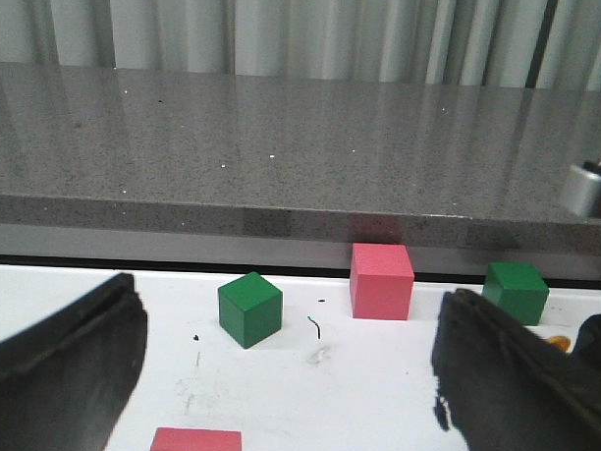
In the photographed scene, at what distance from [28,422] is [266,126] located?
735mm

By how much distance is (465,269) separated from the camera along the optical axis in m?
0.584

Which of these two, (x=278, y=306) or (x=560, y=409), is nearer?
(x=560, y=409)

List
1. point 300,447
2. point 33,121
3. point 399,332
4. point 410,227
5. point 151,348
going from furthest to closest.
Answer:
point 33,121
point 410,227
point 399,332
point 151,348
point 300,447

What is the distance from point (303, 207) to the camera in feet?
1.796

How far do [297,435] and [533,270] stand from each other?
31.5cm

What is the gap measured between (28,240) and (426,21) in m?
0.892

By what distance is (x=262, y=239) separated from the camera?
569 mm

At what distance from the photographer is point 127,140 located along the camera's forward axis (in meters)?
0.703

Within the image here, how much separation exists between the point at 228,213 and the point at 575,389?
49.5 cm

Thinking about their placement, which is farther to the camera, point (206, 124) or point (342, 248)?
point (206, 124)

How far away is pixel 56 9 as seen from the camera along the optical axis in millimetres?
1009

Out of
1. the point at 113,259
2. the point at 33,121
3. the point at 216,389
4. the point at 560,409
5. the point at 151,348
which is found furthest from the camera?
the point at 33,121

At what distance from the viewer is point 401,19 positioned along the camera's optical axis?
40.27 inches

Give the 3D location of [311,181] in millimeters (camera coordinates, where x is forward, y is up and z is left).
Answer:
(609, 56, -14)

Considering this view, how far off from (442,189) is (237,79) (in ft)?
1.968

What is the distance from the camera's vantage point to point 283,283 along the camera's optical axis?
1.892 feet

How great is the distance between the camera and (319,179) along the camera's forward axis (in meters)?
0.615

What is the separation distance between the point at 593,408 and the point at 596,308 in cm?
57.9

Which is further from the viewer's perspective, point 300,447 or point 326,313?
point 326,313

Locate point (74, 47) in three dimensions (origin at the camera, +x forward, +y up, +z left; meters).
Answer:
(1.056, 0.393, 0.500)

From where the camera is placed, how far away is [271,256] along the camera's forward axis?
58.3cm

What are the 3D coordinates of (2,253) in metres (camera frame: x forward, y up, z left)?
(0.589, -0.033, 0.360)
